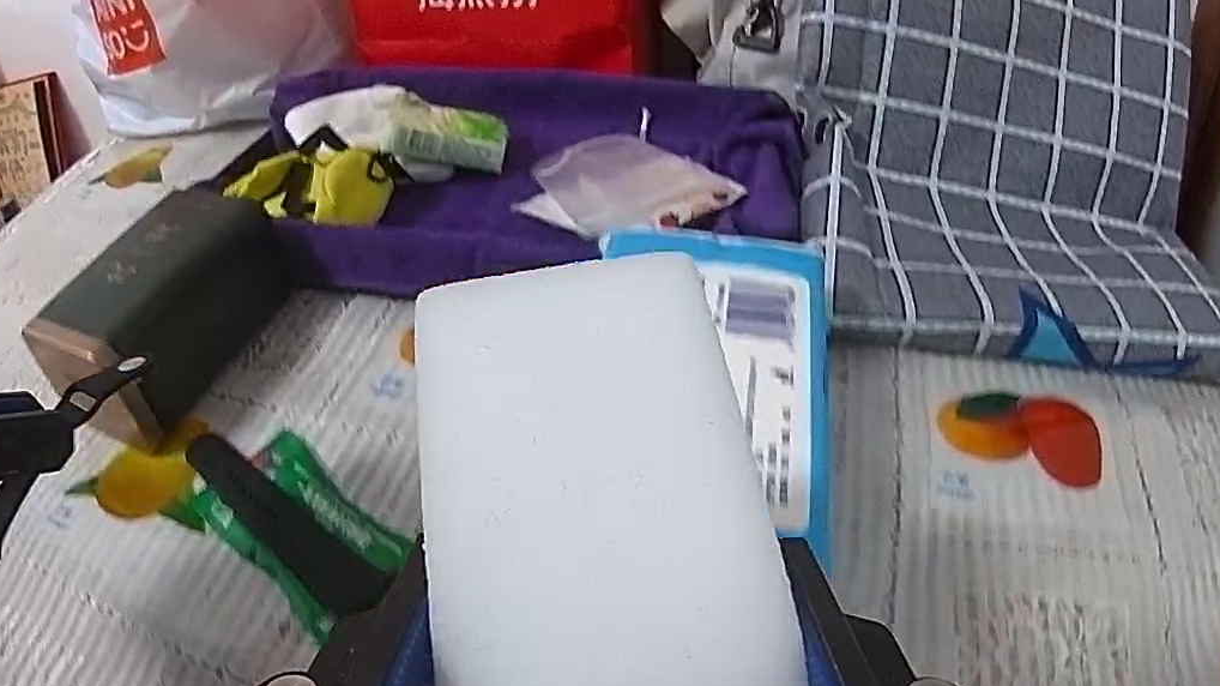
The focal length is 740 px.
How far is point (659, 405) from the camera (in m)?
0.111
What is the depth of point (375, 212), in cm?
38.6
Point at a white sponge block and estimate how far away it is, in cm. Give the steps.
Location: (598, 498)
Endpoints: (424, 542), (763, 488)
Size in the image = √((763 - 424)² + (542 - 488)²) = 343 px
Actual size ≈ 4.9 cm
Depth = focal length × actual size / size in the image = 740 × 4.9 / 343 = 10.6 cm
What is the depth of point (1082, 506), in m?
0.259
